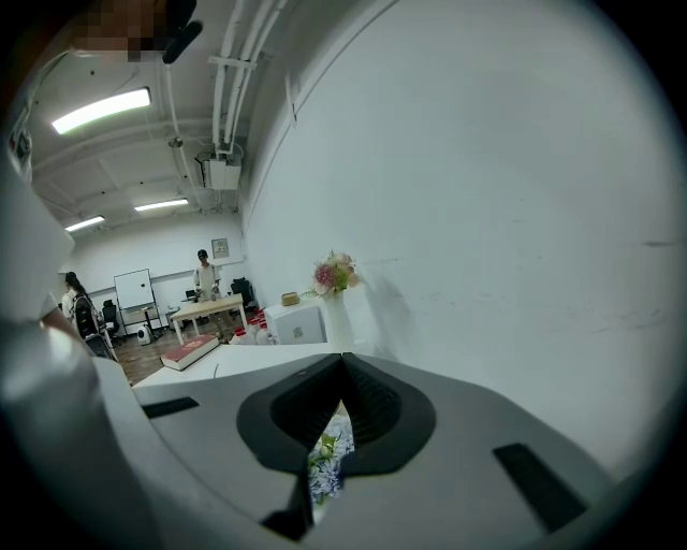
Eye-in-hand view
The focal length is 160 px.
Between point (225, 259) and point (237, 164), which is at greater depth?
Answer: Seen from the camera, of point (225, 259) and point (237, 164) the further one is point (225, 259).
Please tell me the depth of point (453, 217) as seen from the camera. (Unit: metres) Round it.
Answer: The picture puts point (453, 217) at a depth of 0.3 m.
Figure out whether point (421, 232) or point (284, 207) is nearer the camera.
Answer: Between point (284, 207) and point (421, 232), the one that comes first in depth is point (421, 232).
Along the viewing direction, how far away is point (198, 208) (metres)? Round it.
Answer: The camera sees point (198, 208) at a depth of 3.7 m.
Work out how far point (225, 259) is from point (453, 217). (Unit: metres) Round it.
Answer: Straight-line distance, point (225, 259) to point (453, 217): 5.7 m.
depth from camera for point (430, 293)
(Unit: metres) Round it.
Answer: Point (430, 293) sits 0.4 m from the camera.
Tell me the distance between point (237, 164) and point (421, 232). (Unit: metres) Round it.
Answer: The direct distance between point (237, 164) and point (421, 232) works out to 3.3 m.
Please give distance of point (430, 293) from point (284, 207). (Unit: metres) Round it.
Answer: As the crow flies, point (430, 293) to point (284, 207) is 1.3 m.
